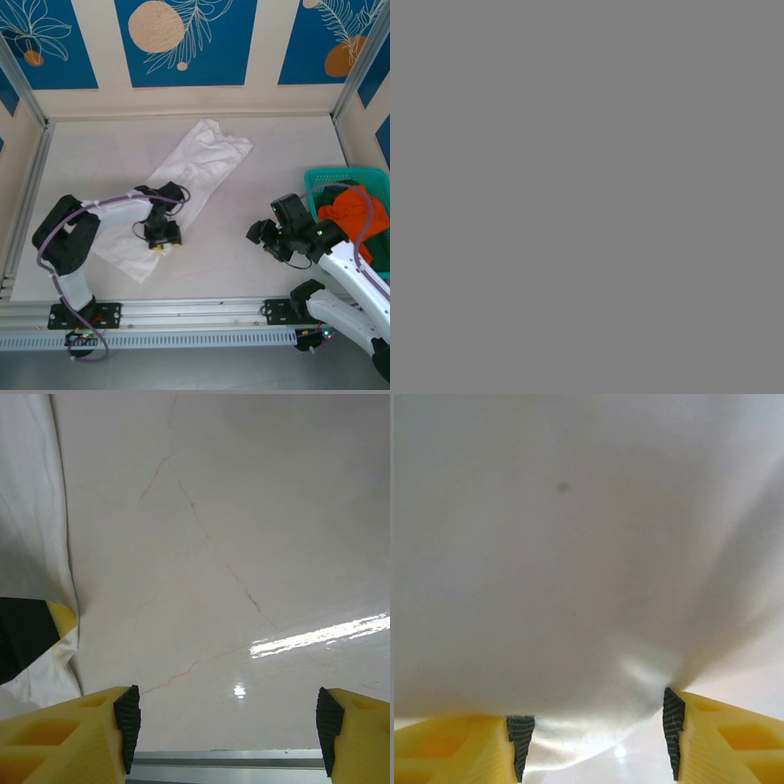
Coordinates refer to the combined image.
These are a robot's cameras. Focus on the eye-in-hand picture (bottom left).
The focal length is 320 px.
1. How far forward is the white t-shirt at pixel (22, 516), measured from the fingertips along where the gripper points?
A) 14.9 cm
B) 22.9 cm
B
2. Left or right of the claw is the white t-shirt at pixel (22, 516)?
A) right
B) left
B
